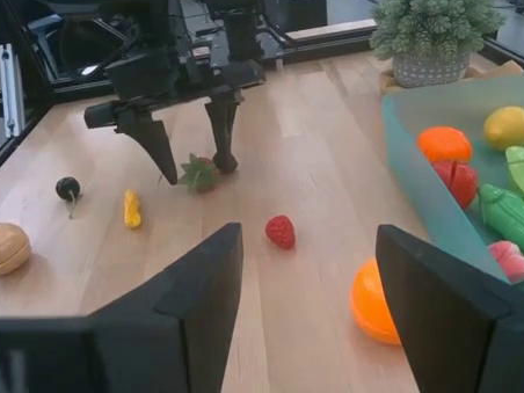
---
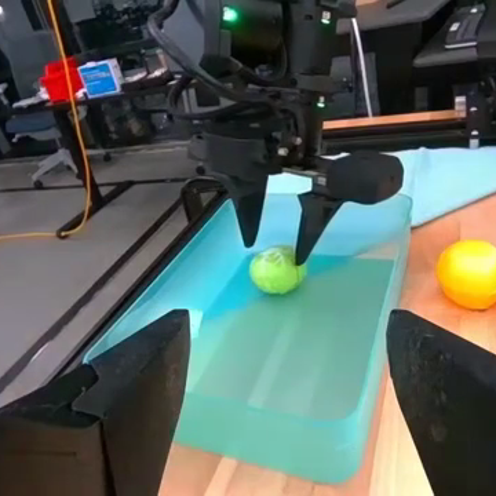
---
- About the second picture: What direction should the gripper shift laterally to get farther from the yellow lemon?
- Left.
